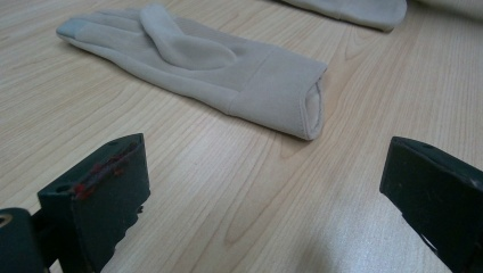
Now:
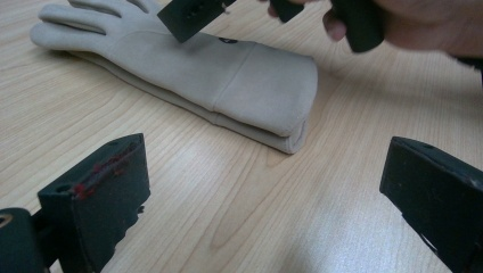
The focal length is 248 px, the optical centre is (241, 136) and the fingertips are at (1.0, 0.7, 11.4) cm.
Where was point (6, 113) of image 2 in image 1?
[18, 109]
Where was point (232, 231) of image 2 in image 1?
[247, 225]
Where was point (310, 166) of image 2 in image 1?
[327, 156]
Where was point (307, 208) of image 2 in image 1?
[324, 201]
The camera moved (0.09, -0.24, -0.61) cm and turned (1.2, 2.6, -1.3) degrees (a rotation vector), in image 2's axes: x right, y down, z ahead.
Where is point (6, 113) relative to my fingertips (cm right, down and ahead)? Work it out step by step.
In image 1: (18, 109)
Lens distortion: small
Without the rotation = (18, 109) rotated by (-1.2, -2.6, 1.3) degrees = (-2, 108)
Disparity in x = -2 - 6 = -8 px, too small to triangulate
Depth by eye ≈ 17.1 cm
Right of the camera ≈ -16.4 cm
Down from the camera ≈ -1.6 cm
From the fingertips = (right, down, depth) - fingertips = (-16.4, -1.6, 17.1) - (1.0, 0.7, 11.4) = (-17.4, -2.3, 5.7) cm
Is that point where the fingertips would close? no
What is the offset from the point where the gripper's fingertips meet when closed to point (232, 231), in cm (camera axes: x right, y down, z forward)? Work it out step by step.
In image 1: (247, 225)
Lens distortion: small
Without the rotation = (247, 225) rotated by (-1.2, -2.6, 1.3) degrees = (234, 231)
Disparity in x = 234 - 232 = 2 px, too small to triangulate
Depth by eye ≈ 12.7 cm
Right of the camera = (x - centre x) · depth / focal length = (232 - 241) · 12.7 / 248 = -0.5 cm
Down from the camera = (y - centre y) · depth / focal length = (231 - 136) · 12.7 / 248 = 4.9 cm
From the fingertips = (right, down, depth) - fingertips = (-0.5, 4.9, 12.7) - (1.0, 0.7, 11.4) = (-1.5, 4.2, 1.3) cm
Is that point where the fingertips would close? no
